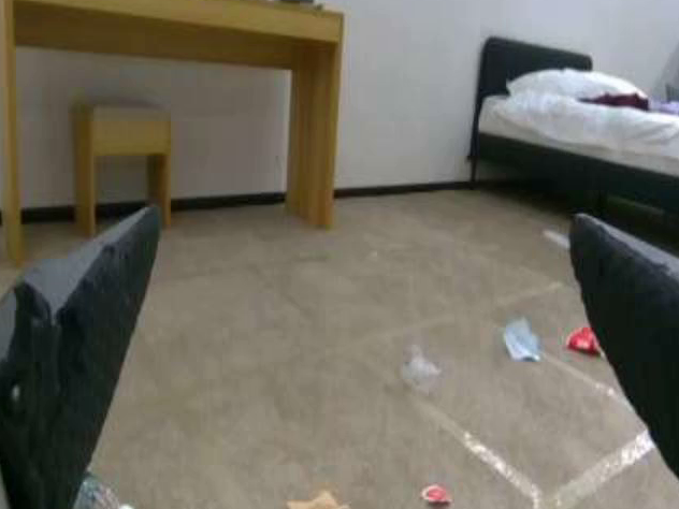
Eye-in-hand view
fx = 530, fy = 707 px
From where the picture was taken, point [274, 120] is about 9 feet away.
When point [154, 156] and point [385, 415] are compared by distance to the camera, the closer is point [385, 415].
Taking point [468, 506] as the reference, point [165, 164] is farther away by 4 feet.
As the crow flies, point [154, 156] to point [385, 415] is 5 feet.
